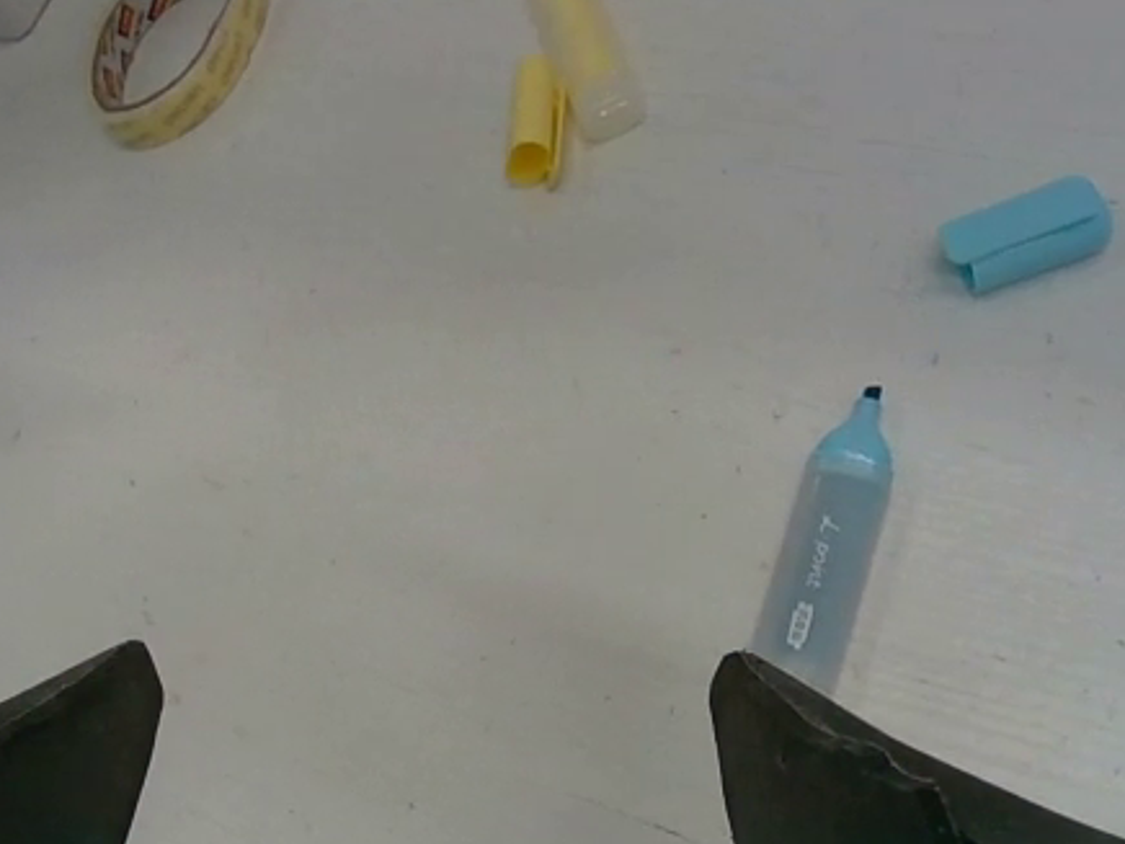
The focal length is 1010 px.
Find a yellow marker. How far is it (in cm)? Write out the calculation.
Position in the image: (568, 14)
Opposite edges: (546, 47), (610, 20)
Span in the image = √((610 - 546)² + (47 - 20)²) = 69 px
Actual span ≈ 2.5 cm
Distance = focal length · actual span / span in the image = 1010 · 2.5 / 69 = 36.6 cm
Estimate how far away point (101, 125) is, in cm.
45.3
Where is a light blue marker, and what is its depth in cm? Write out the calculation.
Position in the image: (816, 589)
Opposite edges: (790, 521), (874, 546)
Span in the image = √((874 - 790)² + (546 - 521)²) = 88 px
Actual span ≈ 2.4 cm
Distance = focal length · actual span / span in the image = 1010 · 2.4 / 88 = 27.5 cm
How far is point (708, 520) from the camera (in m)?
0.30
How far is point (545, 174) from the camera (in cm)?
35.9
